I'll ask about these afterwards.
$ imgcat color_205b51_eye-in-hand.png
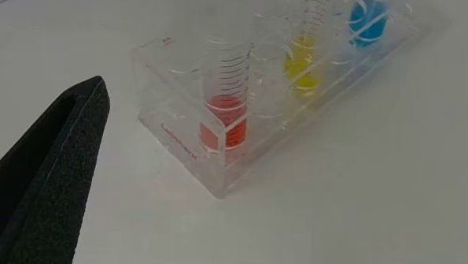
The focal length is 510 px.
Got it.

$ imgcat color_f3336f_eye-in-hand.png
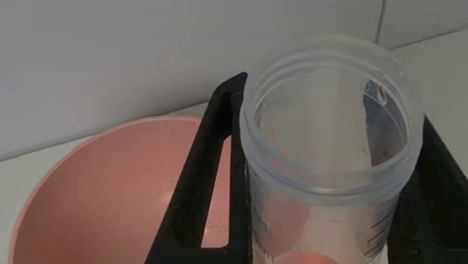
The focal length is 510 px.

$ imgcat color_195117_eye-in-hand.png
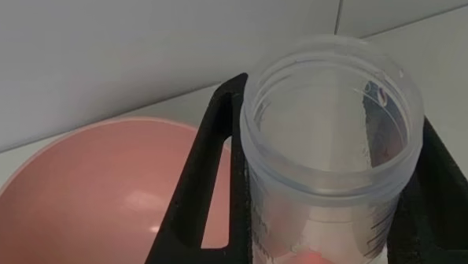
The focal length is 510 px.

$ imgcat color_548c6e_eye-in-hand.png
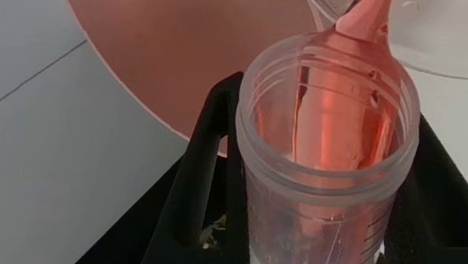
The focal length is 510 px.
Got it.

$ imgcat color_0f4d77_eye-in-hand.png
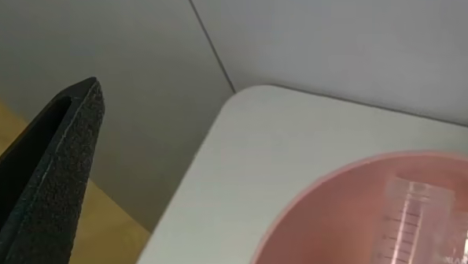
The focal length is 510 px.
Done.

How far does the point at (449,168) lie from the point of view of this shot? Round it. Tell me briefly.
Roughly 9 inches.
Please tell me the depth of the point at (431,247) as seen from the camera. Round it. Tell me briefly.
Around 10 inches.
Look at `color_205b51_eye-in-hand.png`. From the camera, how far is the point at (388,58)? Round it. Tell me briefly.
The point at (388,58) sits about 16 inches away.
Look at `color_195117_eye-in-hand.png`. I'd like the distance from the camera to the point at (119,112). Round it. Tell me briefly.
Estimated at 16 inches.
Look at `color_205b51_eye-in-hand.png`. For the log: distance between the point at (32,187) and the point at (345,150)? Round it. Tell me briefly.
12 inches or so.
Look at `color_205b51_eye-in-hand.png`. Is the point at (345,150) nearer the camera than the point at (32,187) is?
no
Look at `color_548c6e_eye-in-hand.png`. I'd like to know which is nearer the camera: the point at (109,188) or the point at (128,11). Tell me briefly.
The point at (128,11) is closer to the camera.
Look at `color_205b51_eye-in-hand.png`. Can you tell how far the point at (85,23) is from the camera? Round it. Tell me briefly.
Close to 17 inches.
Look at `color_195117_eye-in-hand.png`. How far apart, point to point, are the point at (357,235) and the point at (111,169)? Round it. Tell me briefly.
10 inches
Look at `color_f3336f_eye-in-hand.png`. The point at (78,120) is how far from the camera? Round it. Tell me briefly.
I'd say 15 inches.
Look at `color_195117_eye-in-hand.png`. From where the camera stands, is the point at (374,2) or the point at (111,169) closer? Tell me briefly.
Looks like the point at (111,169).
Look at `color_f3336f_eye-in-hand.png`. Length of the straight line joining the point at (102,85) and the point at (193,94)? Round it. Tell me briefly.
About 3 inches.
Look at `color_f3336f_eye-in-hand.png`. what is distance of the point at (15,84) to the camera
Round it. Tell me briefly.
14 inches or so.
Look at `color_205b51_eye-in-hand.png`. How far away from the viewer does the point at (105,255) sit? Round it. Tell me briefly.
12 inches, roughly.
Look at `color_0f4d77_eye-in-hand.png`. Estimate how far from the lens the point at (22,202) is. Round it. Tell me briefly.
3 inches.
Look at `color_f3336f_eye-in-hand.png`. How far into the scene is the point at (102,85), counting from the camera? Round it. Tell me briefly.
Close to 15 inches.
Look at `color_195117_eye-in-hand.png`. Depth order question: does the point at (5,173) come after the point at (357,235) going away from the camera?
yes
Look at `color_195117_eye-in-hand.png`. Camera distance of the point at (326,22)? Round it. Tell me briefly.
Roughly 16 inches.
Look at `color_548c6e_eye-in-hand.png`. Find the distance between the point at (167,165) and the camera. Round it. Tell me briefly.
33 inches from the camera.
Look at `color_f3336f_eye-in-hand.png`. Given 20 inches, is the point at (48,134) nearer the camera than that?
yes
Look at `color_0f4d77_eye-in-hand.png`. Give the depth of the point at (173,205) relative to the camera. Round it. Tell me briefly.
Roughly 14 inches.
